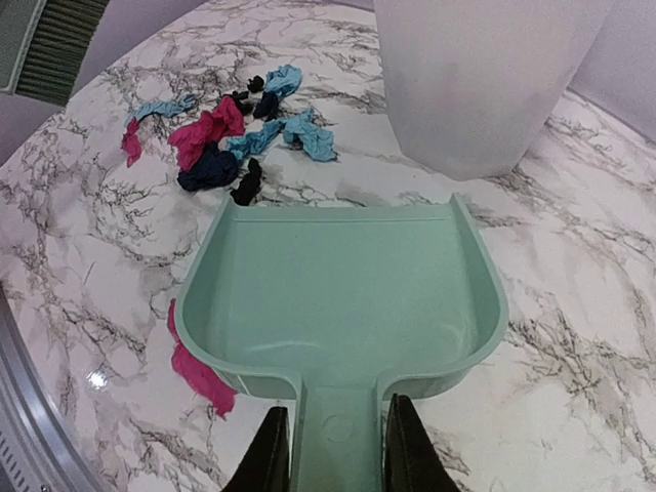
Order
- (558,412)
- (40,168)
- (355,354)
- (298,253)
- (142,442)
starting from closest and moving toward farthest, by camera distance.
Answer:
(355,354) < (298,253) < (558,412) < (142,442) < (40,168)

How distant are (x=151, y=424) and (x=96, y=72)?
69.2cm

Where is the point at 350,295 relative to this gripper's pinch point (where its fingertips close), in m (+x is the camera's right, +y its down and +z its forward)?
(0.012, -0.029, 0.058)

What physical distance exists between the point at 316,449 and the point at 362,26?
581 mm

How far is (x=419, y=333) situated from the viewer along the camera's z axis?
0.138 m

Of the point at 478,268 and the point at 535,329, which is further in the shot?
the point at 535,329

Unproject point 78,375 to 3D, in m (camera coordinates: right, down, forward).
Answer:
(-0.234, 0.128, 0.271)

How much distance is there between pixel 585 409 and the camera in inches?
8.34

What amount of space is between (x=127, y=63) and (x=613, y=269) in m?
0.802

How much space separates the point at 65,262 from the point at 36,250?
7.2cm

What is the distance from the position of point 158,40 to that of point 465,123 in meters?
0.616

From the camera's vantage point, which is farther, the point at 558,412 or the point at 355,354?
the point at 558,412

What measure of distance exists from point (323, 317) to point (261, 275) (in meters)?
0.036

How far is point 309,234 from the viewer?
178 millimetres

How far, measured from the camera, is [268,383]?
0.350 ft

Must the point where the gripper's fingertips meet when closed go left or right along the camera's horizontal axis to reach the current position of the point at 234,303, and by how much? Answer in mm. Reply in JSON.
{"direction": "left", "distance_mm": 40}

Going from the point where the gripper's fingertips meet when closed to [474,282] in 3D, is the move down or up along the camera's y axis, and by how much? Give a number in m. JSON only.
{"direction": "up", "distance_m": 0.035}

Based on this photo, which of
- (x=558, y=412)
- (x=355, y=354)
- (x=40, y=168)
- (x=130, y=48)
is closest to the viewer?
(x=355, y=354)

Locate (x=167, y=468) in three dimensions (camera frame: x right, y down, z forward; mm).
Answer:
(-123, 182, 228)

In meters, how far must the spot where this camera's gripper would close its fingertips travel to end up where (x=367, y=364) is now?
0.042

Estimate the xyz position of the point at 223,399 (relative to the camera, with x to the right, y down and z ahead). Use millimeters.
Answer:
(-75, 122, 253)

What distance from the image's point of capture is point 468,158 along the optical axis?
295 millimetres

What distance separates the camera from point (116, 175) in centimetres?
39.0

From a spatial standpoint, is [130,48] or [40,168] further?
[130,48]

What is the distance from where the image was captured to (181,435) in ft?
0.794

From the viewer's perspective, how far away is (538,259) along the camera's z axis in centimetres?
28.0

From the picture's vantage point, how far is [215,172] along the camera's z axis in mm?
347
